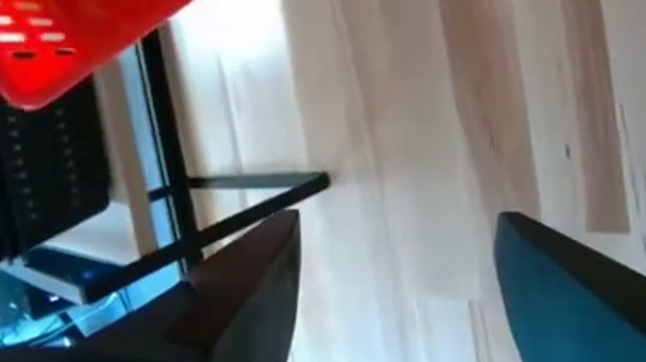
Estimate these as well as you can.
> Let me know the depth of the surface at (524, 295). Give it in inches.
3.6
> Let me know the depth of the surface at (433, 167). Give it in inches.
13.2
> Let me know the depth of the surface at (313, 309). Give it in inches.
18.1
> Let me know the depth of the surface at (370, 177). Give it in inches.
14.8
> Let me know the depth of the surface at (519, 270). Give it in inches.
3.7
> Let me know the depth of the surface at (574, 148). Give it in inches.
10.6
